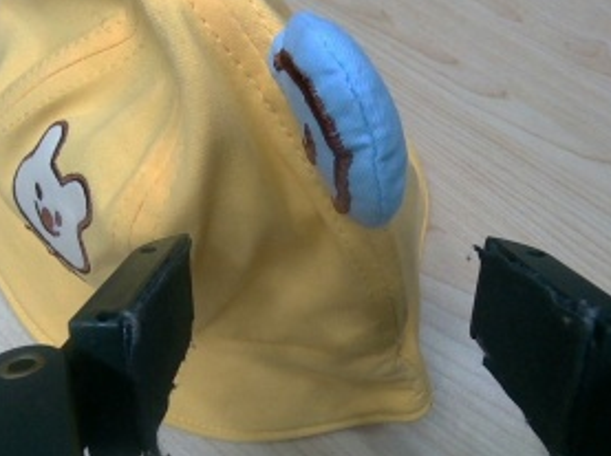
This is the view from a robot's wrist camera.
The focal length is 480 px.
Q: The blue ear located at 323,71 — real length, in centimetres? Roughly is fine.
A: 4 cm
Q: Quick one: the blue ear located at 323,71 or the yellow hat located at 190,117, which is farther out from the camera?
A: the yellow hat
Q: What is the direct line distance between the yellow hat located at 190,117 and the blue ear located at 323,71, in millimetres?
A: 40 mm
